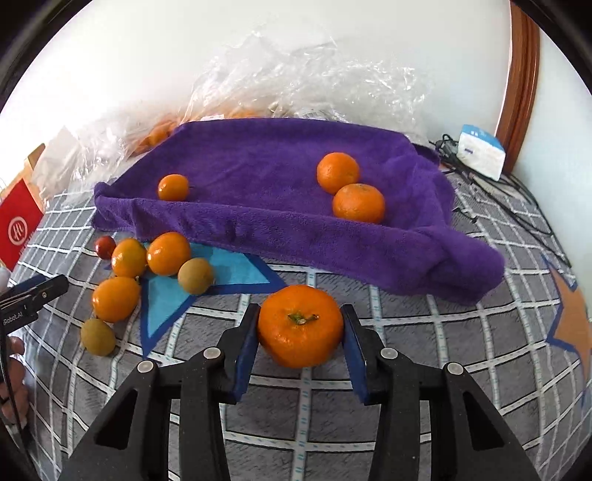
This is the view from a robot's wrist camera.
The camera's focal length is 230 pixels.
Considering only width, is the large orange at [300, 321] too wide to pass between fingers opened to 6.8 cm? Answer yes or no.
Answer: No
When the purple towel at [255, 196] is the comparison point, does the large orange at [300, 321] sit farther from the camera or closer to it?
Answer: closer
